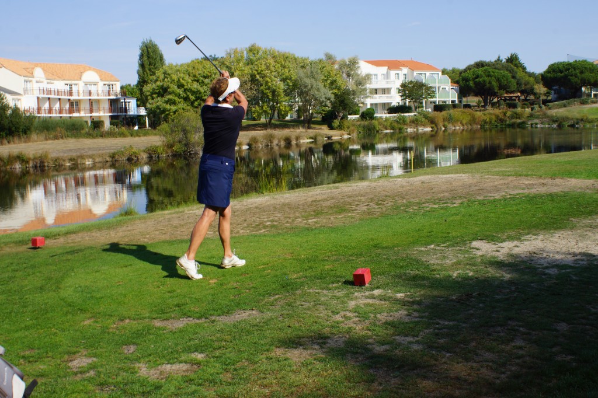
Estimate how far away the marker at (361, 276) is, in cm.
539.3
